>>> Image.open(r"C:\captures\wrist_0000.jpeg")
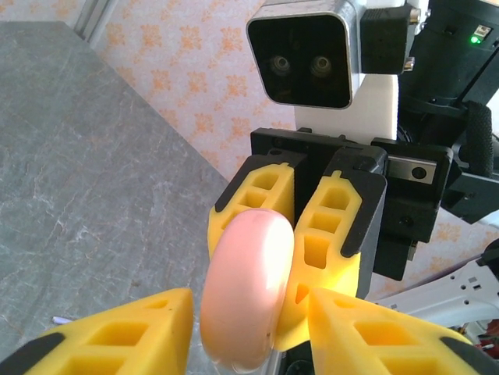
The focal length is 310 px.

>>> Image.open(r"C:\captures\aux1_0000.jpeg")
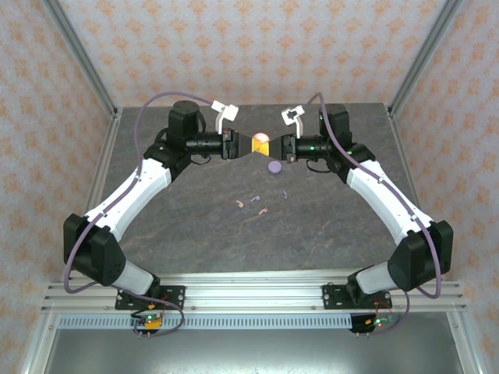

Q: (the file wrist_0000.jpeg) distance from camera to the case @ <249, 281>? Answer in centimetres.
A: Maybe 8.5 cm.
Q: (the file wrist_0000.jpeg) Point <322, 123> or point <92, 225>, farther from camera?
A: Looks like point <92, 225>.
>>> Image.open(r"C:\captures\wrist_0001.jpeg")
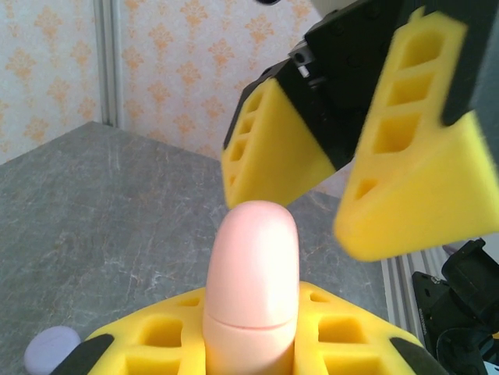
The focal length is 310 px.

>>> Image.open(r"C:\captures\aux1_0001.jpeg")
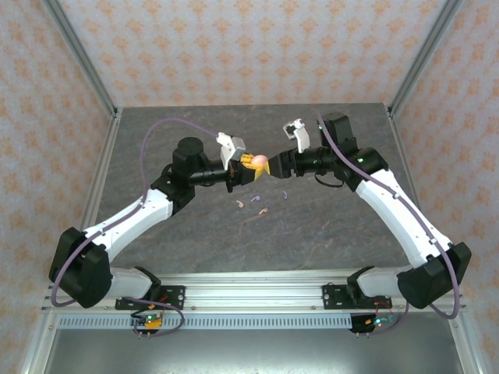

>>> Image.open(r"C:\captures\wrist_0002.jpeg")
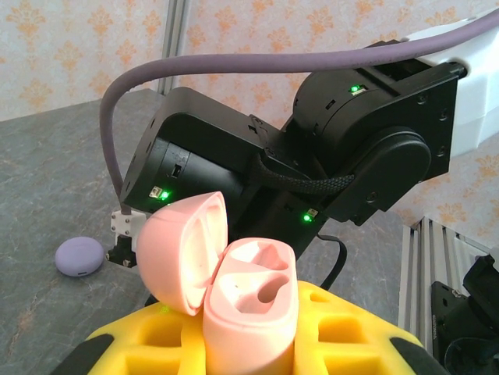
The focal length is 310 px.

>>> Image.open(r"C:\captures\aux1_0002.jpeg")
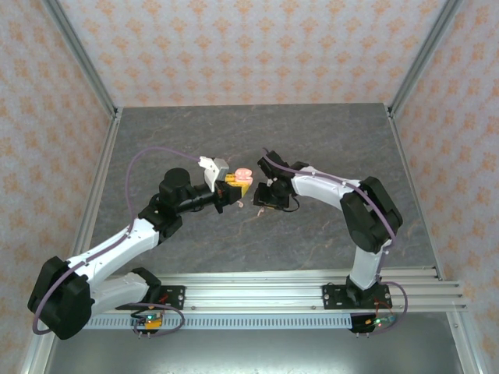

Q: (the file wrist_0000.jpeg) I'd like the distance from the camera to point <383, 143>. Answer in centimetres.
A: The camera is 14.7 cm from point <383, 143>.
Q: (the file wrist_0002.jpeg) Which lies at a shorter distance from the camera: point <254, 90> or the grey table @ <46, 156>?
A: The grey table @ <46, 156> is the nearer one.
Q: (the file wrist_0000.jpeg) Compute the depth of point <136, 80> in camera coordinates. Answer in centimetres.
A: Point <136, 80> sits about 74.0 cm away.
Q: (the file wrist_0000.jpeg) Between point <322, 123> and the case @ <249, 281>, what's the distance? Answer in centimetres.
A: roughly 10.7 cm
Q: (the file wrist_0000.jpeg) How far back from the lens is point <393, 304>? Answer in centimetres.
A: Its depth is about 46.2 cm.
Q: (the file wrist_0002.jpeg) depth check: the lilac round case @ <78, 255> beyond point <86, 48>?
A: no
